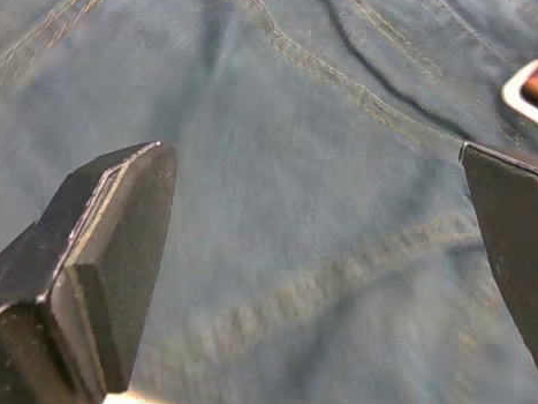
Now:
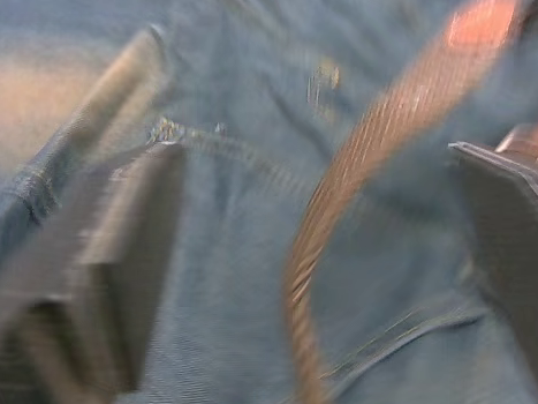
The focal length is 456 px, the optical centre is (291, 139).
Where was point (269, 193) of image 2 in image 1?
[264, 52]
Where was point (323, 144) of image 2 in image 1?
[337, 14]
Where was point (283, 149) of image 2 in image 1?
[290, 6]
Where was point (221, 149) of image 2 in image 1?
out of view
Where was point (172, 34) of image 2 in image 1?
out of view
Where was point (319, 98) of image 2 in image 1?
out of view
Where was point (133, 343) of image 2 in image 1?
on the gripper
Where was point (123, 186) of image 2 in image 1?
on the gripper
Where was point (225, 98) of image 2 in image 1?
out of view
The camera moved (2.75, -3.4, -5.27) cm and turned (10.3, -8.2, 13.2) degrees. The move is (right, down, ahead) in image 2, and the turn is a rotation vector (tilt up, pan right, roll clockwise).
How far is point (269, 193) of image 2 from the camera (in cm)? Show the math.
Match in image 1: (264, 52)
Lens distortion: small
With the camera's turn undone = (264, 52) rotated by (-10.3, 8.2, -13.2) degrees = (319, 135)
Disparity in y = 135 − 193 = -58 px
Pixels from centre = 135 − 139 = -4 px
Depth = (focal length × move down − pixels from centre × move ahead) / disparity = (456 × (-3.4) − (-4) × (-5.27)) / (-58) = (-1550.4 − 21.08) / (-58) = -1571.48 / (-58) = 27.1 cm
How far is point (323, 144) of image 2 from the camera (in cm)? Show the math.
Match in image 1: (337, 14)
Lens distortion: small
With the camera's turn undone = (337, 14) rotated by (-10.3, 8.2, -13.2) degrees = (381, 82)
Disparity in y = 82 − 144 = -62 px
Pixels from centre = 82 − 139 = -57 px
Depth = (focal length × move down − pixels from centre × move ahead) / disparity = (456 × (-3.4) − (-57) × (-5.27)) / (-62) = (-1550.4 − 300.39) / (-62) = -1850.79 / (-62) = 29.9 cm
